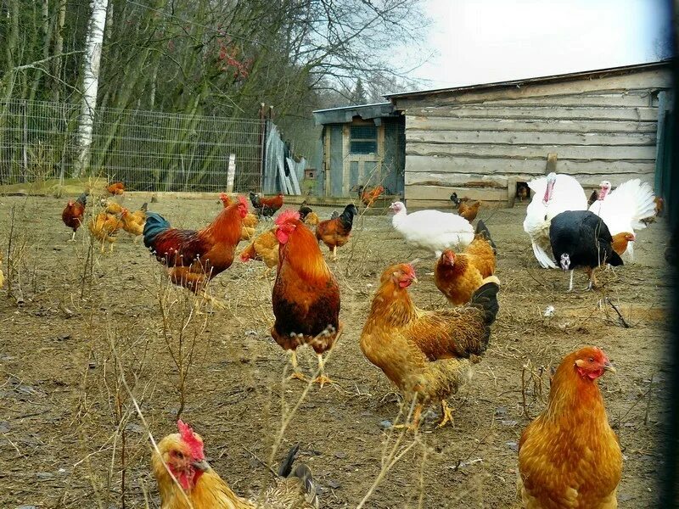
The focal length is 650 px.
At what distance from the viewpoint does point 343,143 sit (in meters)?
21.5

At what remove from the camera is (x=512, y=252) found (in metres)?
10.8

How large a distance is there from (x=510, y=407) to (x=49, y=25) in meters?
16.2

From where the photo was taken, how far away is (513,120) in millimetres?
16609

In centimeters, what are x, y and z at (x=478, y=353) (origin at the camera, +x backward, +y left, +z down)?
(-462, -99, 70)

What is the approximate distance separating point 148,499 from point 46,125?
1554 centimetres

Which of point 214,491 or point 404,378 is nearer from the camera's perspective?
point 214,491

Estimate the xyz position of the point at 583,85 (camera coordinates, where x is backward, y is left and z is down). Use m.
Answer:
(-16.20, -6.09, -4.22)

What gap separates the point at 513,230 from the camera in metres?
13.4

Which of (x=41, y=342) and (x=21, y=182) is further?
(x=21, y=182)

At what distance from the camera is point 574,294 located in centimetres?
801

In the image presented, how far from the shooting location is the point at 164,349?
5363mm

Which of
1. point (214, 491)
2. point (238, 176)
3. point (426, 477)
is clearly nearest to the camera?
point (214, 491)

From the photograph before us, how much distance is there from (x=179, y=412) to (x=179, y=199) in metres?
15.3

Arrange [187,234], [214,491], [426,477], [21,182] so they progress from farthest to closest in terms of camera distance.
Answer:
[21,182], [187,234], [426,477], [214,491]

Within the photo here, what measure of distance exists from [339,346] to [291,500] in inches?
134

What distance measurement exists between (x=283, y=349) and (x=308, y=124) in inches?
1110

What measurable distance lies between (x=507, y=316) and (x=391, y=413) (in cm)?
254

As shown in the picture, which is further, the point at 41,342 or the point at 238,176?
the point at 238,176

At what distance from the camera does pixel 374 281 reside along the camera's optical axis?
8.54m

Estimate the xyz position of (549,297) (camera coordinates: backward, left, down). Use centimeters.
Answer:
(-780, -252, 51)

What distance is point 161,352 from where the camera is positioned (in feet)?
17.4

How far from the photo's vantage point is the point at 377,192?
45.4 ft
